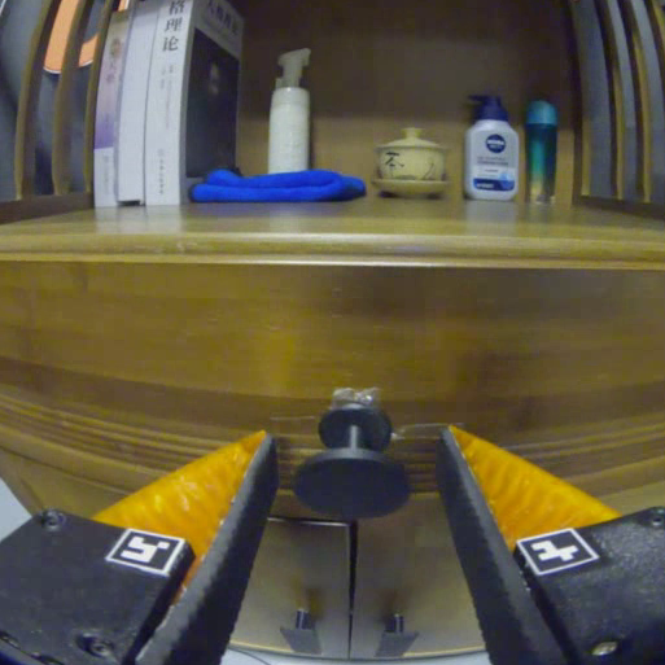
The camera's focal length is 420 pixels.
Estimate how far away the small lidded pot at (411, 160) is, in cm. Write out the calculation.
True size ≈ 7.1 cm
Opposite edges: (376, 162), (446, 162)
Size in pixels = 446 − 376 = 70 px
Distance = focal length × true size / size in pixels = 420 × 7.1 / 70 = 42.6 cm
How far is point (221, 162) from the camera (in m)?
0.419
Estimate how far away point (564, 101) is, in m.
0.444
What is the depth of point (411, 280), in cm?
13.5
